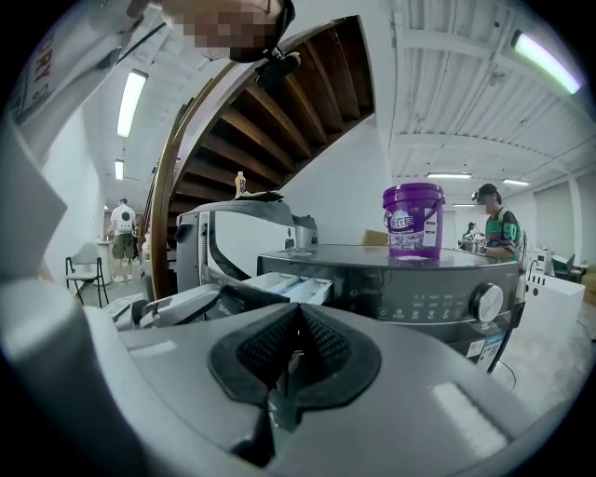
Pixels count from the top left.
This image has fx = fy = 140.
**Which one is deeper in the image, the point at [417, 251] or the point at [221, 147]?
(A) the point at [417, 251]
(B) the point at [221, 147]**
B

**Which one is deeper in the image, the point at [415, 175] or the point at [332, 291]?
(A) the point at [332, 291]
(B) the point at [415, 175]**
B

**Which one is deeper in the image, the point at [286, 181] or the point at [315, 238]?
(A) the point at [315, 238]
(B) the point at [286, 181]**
B

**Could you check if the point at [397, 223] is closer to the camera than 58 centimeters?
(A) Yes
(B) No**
A

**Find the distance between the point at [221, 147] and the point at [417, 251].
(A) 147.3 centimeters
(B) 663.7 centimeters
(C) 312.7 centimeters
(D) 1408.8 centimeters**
A

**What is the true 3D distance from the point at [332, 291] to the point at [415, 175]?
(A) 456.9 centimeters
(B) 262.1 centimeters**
A

